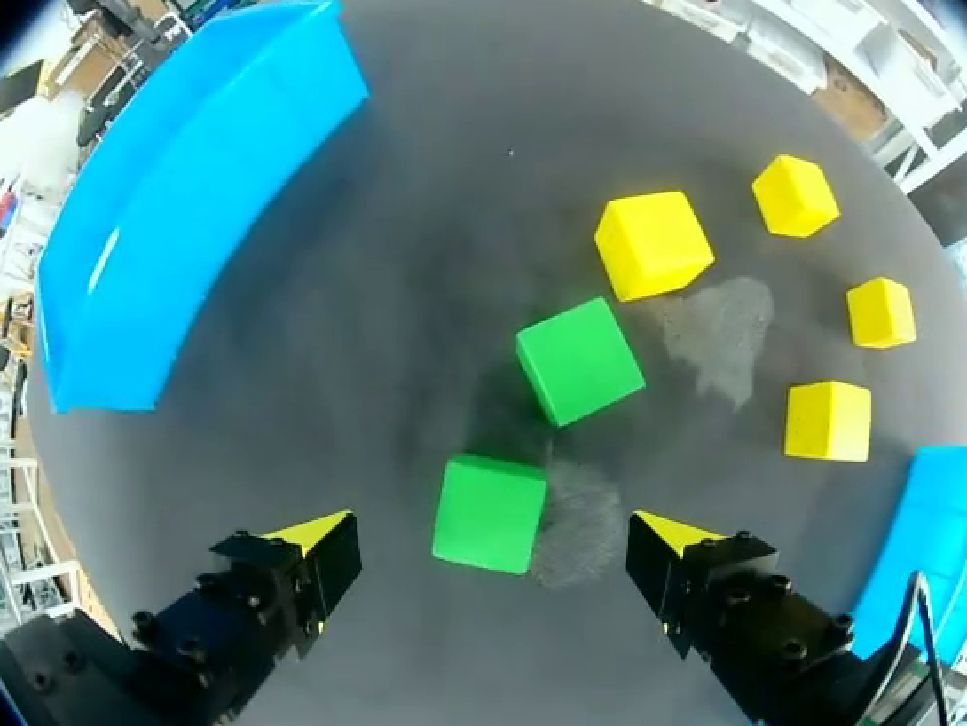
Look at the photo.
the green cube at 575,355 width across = 1.2 in
